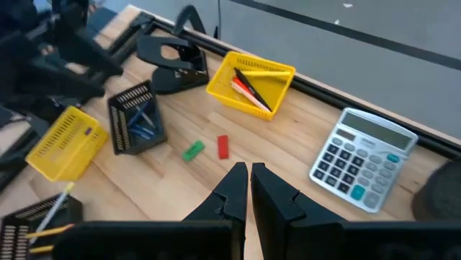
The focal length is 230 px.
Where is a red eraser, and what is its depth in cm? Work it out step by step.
Location: (223, 139)
Edge pixels: (222, 135), (223, 158)
Size in pixels = √((223 - 222)² + (158 - 135)²) = 23 px
True size ≈ 4.9 cm
Distance = focal length × true size / size in pixels = 230 × 4.9 / 23 = 49.0 cm
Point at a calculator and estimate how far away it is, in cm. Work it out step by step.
Location: (369, 146)
Edge pixels: (341, 197), (383, 119)
Size in pixels = √((383 - 341)² + (197 - 119)²) = 89 px
True size ≈ 15.0 cm
Distance = focal length × true size / size in pixels = 230 × 15.0 / 89 = 38.8 cm
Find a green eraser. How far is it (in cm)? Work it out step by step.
Location: (197, 146)
Edge pixels: (184, 159), (202, 142)
Size in pixels = √((202 - 184)² + (159 - 142)²) = 25 px
True size ≈ 5.1 cm
Distance = focal length × true size / size in pixels = 230 × 5.1 / 25 = 46.9 cm
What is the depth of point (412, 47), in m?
1.37
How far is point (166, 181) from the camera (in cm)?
48.1
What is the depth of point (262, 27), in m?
1.71
